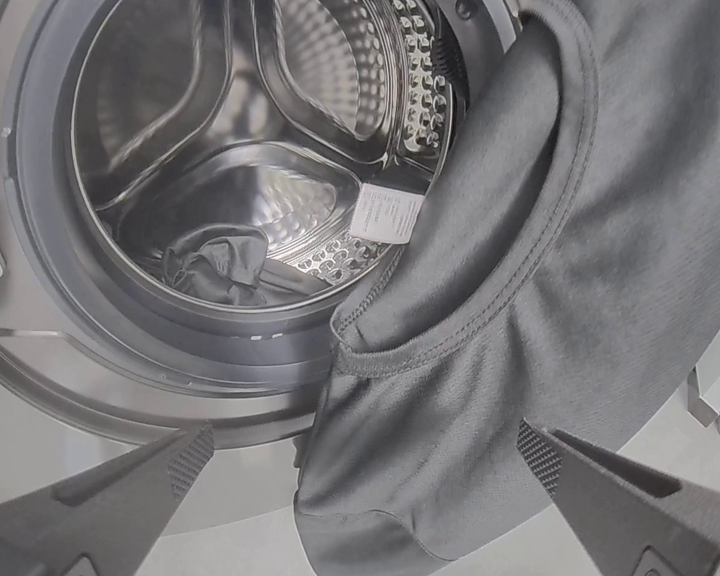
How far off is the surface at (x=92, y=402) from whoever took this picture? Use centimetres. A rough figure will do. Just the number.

17

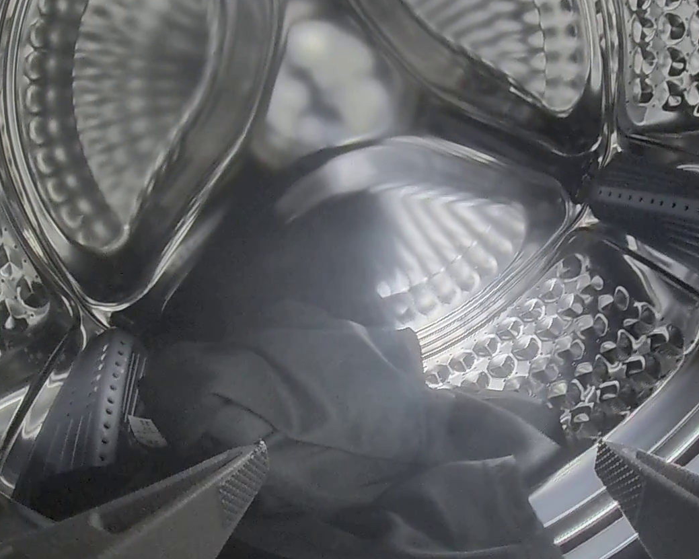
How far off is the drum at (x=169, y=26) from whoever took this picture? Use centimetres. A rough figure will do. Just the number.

18

